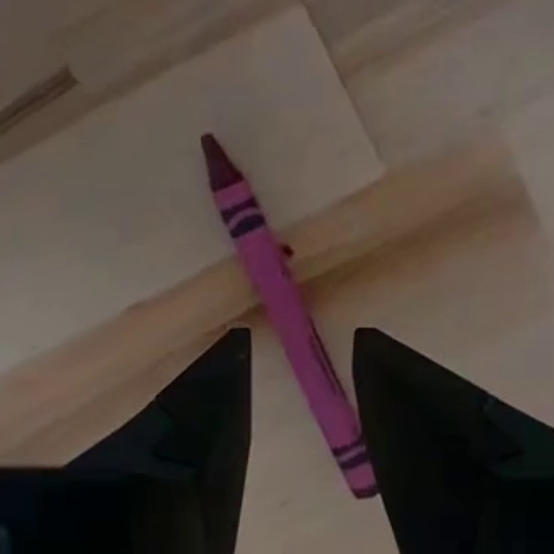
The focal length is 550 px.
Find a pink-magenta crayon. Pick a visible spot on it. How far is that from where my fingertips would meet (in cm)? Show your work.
Where the fingertips would meet: pixel (309, 351), depth ≈ 11.0 cm
Pink-magenta crayon: pixel (233, 198), depth ≈ 12.1 cm
Forward = object depth - fingertip depth = 12.1 - 11.0 = 1.1 cm
Right of the fingertips ≈ -1.6 cm
Down from the fingertips ≈ -3.2 cm
Total distance = √(forward² + right² + down²) = √(1.1² + (-1.6)² + (-3.2)²) = 3.7 cm
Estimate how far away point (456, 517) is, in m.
0.062
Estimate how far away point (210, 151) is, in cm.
12.0
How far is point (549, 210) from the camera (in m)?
0.120
